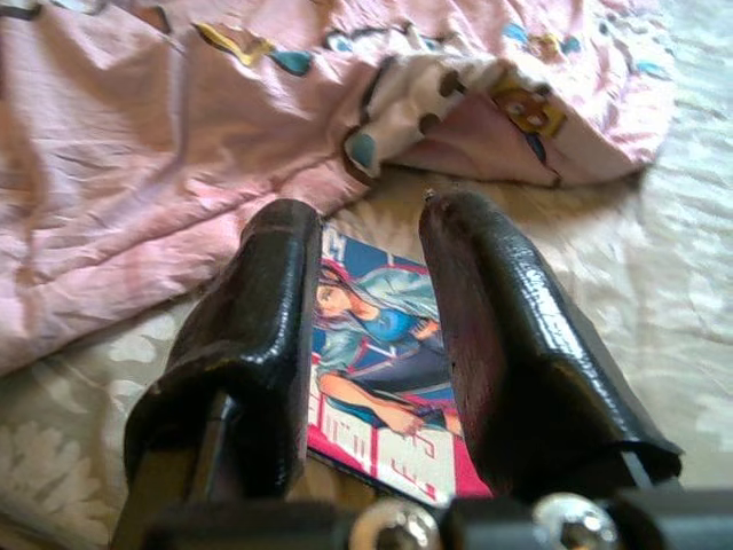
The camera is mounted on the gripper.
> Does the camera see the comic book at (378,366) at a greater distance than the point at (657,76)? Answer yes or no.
No.
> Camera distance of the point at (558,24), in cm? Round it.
Depth: 59 cm.
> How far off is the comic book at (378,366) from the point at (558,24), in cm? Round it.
About 55 cm apart.
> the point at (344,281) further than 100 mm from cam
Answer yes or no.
Yes.
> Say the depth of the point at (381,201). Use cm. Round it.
That's 36 cm.
